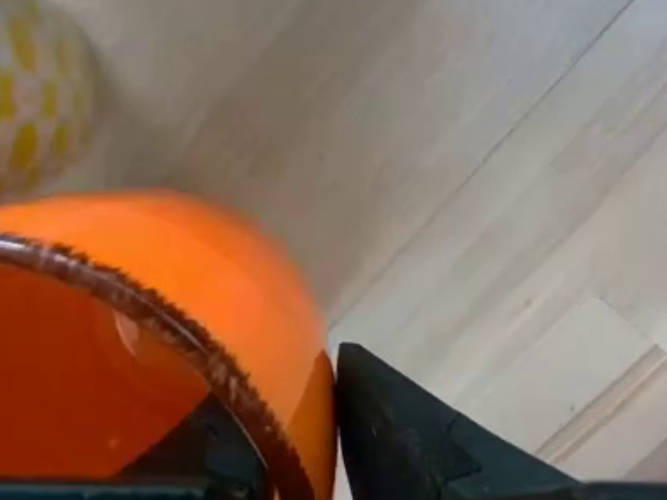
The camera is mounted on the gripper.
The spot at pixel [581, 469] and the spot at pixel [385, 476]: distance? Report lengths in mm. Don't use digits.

One hundred eighty-eight millimetres.

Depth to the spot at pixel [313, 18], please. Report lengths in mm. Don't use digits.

One hundred ninety-six millimetres.

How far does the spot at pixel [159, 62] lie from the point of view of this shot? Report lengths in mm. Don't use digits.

One hundred ninety-nine millimetres.

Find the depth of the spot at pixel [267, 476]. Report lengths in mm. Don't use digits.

Sixty-five millimetres.

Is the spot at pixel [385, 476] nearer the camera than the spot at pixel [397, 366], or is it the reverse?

The spot at pixel [385, 476].

